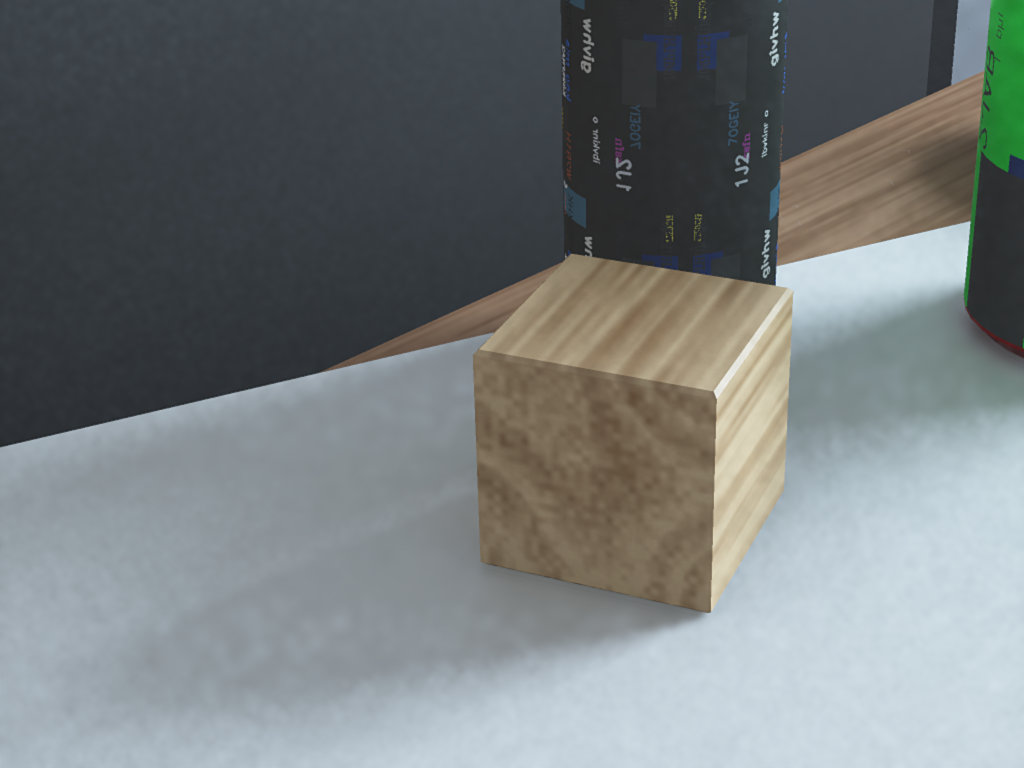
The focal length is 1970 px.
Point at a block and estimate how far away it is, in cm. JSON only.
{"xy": [633, 428], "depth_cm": 37.1}
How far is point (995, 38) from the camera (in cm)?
45.4
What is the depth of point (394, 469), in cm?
43.6
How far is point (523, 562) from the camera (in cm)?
39.7
